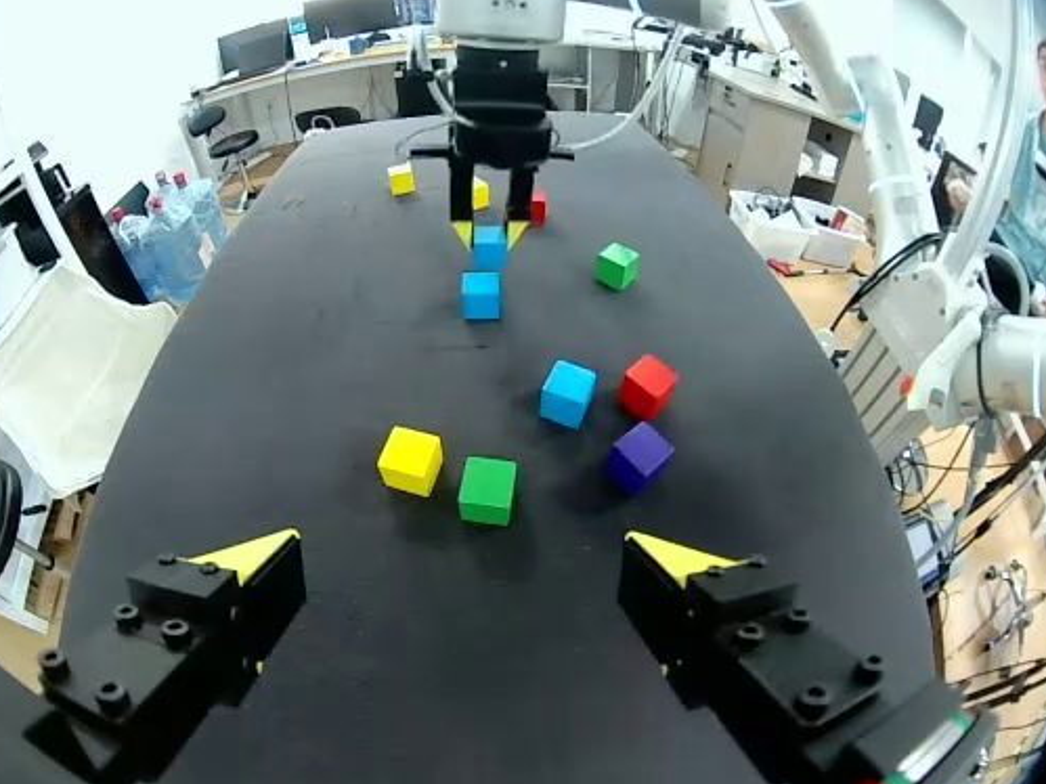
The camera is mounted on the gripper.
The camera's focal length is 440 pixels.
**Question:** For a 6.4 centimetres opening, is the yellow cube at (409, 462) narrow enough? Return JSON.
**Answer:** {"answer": true}

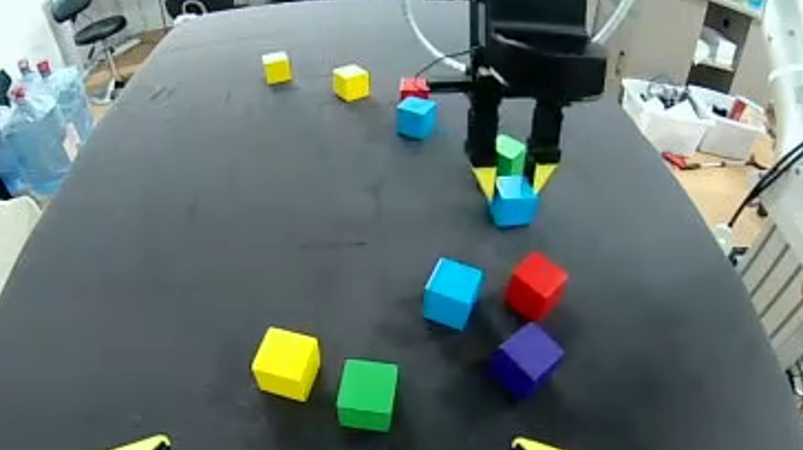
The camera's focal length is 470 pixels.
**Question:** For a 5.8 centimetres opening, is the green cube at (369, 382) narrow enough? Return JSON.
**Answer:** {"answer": true}

